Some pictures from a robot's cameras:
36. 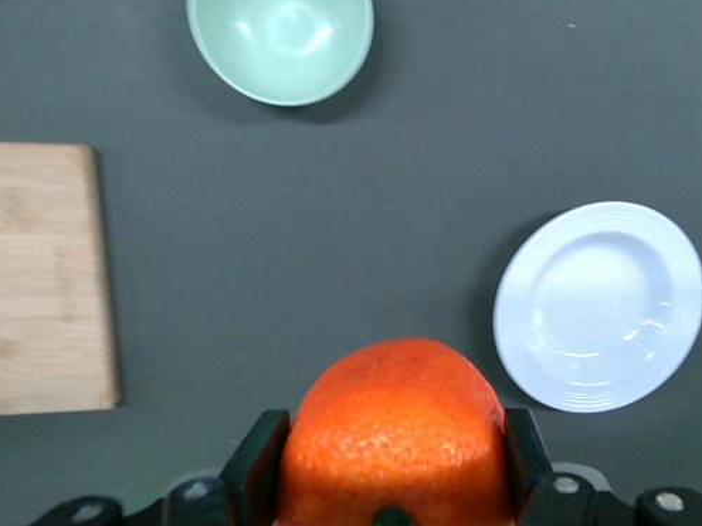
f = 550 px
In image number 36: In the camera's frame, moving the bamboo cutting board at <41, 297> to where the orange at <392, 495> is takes 32.7 centimeters to the right, 1.8 centimeters down and 33.9 centimeters back.
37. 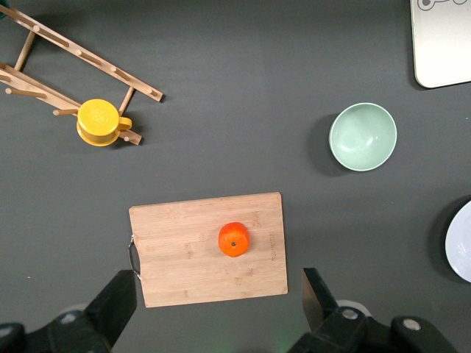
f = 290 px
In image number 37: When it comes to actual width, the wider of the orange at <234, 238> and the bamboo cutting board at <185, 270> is the bamboo cutting board.
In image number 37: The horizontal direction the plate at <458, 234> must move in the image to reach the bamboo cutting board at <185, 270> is left.
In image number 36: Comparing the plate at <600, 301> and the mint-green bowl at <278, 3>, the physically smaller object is the mint-green bowl.
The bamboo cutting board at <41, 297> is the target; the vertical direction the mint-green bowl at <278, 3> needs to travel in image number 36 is down.
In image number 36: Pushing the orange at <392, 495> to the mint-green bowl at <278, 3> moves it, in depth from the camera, farther
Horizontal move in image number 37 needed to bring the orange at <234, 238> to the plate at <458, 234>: right.
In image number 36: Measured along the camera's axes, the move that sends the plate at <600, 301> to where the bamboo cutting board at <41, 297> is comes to 51.2 centimeters to the left, 1.3 centimeters up and 10.3 centimeters back.
